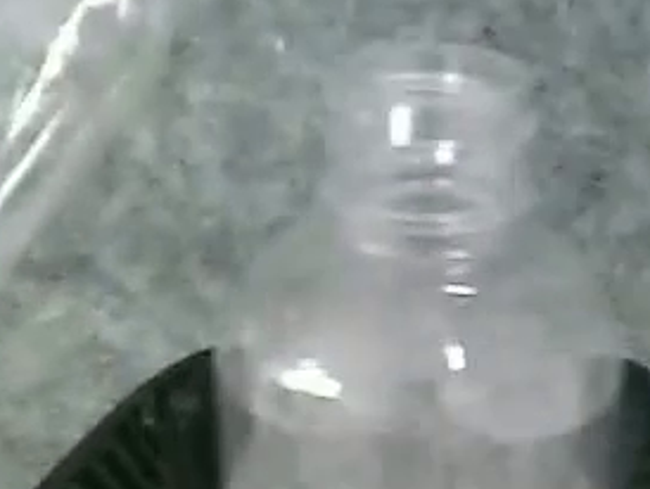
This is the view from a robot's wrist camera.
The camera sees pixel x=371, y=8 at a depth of 11.4 centimeters.
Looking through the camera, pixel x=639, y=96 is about 11.4 centimeters away.
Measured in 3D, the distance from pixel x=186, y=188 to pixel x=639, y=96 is 5.2 centimeters.
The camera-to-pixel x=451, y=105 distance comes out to 11.3 centimeters.
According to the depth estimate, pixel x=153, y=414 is 11.3 centimeters from the camera.
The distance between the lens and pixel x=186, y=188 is 12.5 centimeters.
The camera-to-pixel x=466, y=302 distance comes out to 11.6 centimeters.
